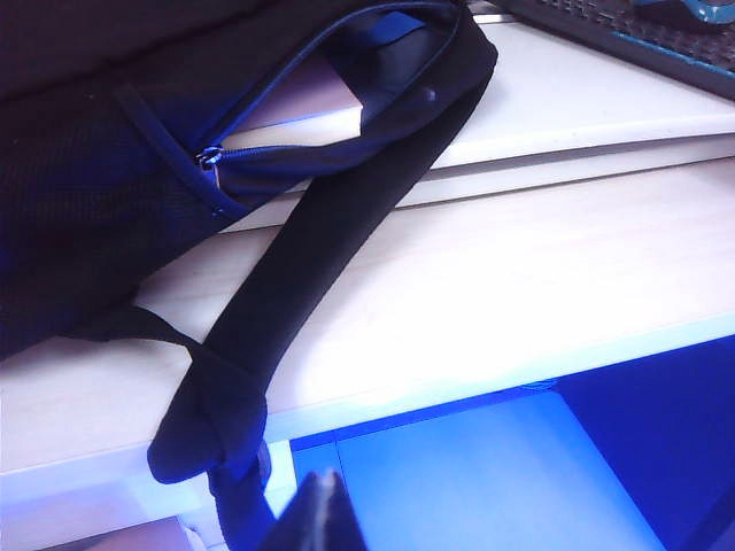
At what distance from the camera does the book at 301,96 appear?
32.0 centimeters

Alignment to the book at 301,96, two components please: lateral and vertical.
Left 4.0 centimeters, up 2.1 centimeters

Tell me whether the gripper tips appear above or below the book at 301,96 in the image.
Below

